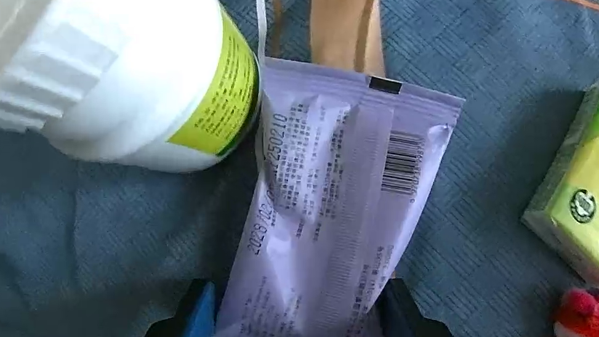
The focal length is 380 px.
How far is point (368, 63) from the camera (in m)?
0.123
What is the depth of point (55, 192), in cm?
13.8
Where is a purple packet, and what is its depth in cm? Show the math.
Location: (349, 153)
Edge pixels: (250, 207), (410, 236)
Size in pixels = √((410 - 250)² + (236 - 207)²) = 163 px
True size ≈ 4.8 cm
Depth = focal length × true size / size in pixels = 380 × 4.8 / 163 = 11.2 cm
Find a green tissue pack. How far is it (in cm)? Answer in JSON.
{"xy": [595, 205], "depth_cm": 9.2}
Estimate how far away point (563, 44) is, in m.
0.114
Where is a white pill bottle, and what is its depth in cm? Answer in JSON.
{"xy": [68, 28], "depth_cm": 4.3}
